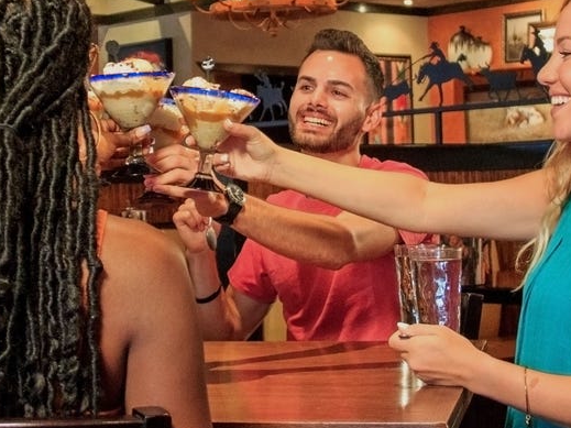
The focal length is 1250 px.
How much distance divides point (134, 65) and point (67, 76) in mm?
667

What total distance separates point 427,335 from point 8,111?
746 millimetres

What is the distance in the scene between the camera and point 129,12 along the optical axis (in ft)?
46.8

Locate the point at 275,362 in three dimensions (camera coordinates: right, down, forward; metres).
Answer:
(-0.02, 0.26, 2.16)

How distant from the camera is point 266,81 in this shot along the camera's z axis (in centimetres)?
798

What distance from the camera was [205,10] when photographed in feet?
40.0

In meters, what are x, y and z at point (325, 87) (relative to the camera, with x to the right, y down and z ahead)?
(0.10, -0.31, 3.08)

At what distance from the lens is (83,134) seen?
1409 millimetres

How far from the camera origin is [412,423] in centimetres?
156

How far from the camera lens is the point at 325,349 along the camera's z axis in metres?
2.36

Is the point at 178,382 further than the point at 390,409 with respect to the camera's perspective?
No

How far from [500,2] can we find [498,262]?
8.92 metres

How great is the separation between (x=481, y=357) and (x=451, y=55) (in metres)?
12.4

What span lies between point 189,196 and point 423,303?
532 mm

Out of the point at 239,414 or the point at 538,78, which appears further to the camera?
the point at 538,78

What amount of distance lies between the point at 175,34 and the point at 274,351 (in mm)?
11618

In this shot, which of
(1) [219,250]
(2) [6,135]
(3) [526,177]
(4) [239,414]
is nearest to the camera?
(2) [6,135]

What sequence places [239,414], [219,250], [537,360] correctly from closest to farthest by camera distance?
[239,414] → [537,360] → [219,250]

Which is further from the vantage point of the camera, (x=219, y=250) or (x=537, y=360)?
(x=219, y=250)

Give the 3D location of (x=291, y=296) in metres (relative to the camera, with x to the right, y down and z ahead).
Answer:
(0.01, 0.19, 2.93)

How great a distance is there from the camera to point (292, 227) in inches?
97.8

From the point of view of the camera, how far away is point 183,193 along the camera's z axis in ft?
7.04

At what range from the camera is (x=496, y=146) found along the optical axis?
506cm
